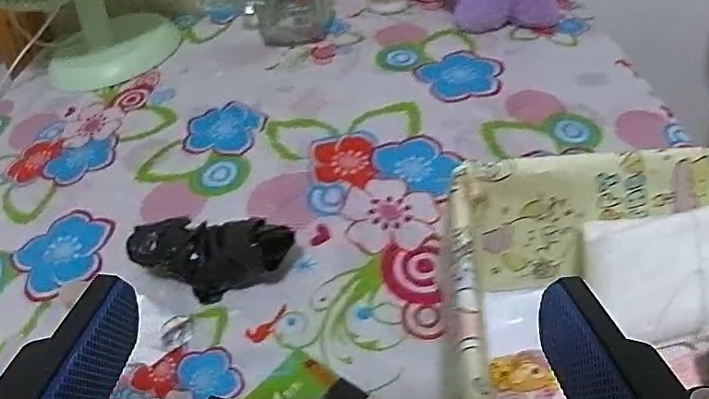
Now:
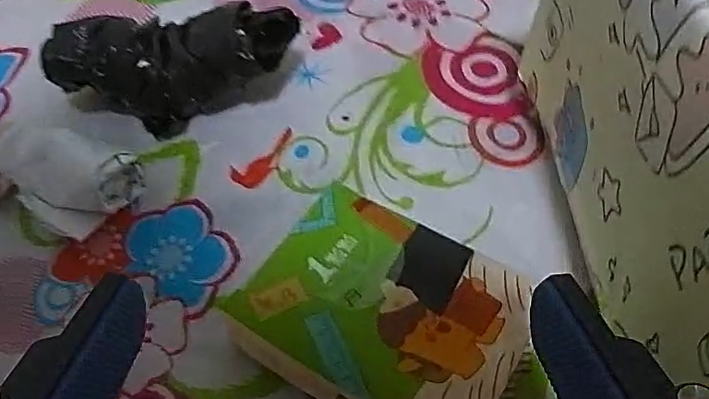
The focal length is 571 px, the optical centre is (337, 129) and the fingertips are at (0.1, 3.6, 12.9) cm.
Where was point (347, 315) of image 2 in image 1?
out of view
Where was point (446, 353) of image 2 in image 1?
out of view
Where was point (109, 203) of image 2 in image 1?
[168, 345]
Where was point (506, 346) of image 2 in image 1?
out of view
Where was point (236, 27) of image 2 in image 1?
[252, 241]
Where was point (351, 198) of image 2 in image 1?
[304, 359]
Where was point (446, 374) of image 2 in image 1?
out of view
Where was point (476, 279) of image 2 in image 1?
out of view
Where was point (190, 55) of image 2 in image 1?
[223, 255]
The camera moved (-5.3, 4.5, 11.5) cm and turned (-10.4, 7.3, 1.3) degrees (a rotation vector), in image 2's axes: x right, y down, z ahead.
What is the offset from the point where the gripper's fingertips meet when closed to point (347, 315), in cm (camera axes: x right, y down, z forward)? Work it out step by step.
Same point in image 1: out of view, so can't triangulate
Estimated depth ≈ 13.4 cm
Right of the camera = (x - centre x) * depth / focal length = (347 - 337) * 13.4 / 571 = 0.2 cm
Down from the camera = (y - centre y) * depth / focal length = (315 - 129) * 13.4 / 571 = 4.4 cm
From the fingertips = (right, down, depth) - fingertips = (0.2, 4.4, 13.4) - (0.1, 3.6, 12.9) = (0.1, 0.8, 0.5) cm
If I closed now, would that point be between the fingertips? yes
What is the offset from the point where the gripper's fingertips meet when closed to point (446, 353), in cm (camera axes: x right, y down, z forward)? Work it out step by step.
Same point in image 1: out of view, so can't triangulate
Estimated depth ≈ 12.7 cm
Right of the camera ≈ 2.6 cm
Down from the camera ≈ 5.3 cm
From the fingertips = (right, down, depth) - fingertips = (2.6, 5.3, 12.7) - (0.1, 3.6, 12.9) = (2.5, 1.7, -0.2) cm
If I closed now, would that point be between the fingertips? maybe
